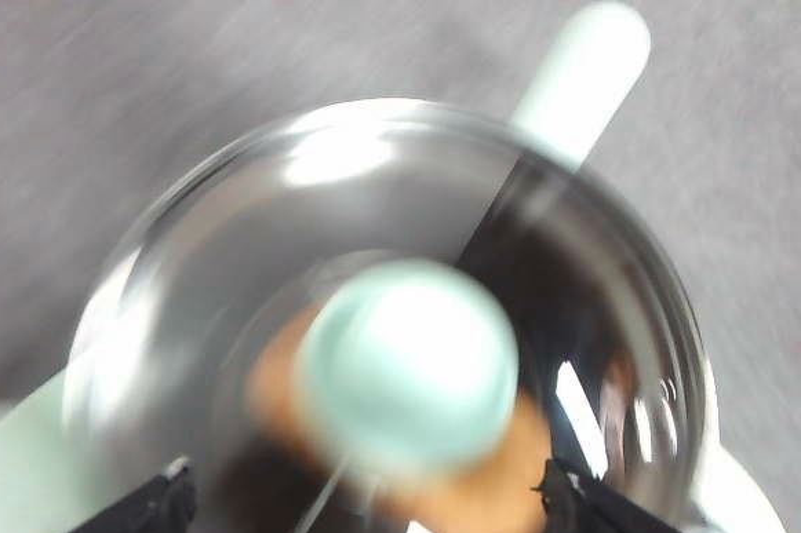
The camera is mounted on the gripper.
gripper tip distance to the lid located at (459, 199):
11 centimeters
